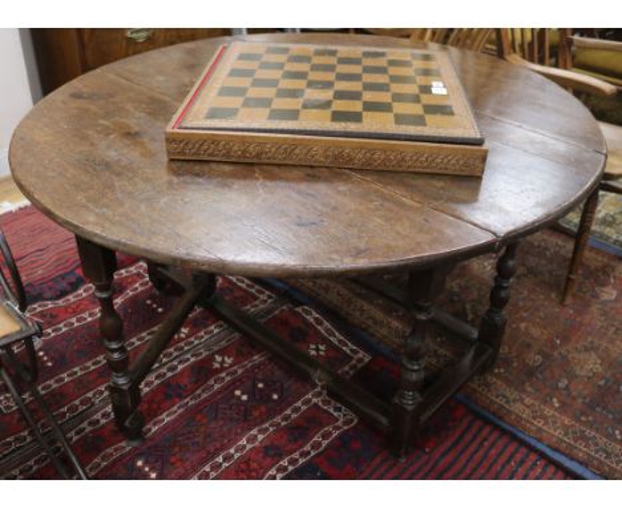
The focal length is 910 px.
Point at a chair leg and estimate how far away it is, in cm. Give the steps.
Position in the image: (580, 244)
Edges: (564, 303), (597, 188)
Size in the image = sqrt((597 - 564)**2 + (303 - 188)**2) = 120 px
Real size ~ 33.5 cm
Depth = focal length * real size / size in the image = 910 * 33.5 / 120 = 254.0 cm
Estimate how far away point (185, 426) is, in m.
2.197
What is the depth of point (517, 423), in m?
2.226
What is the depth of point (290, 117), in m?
1.851
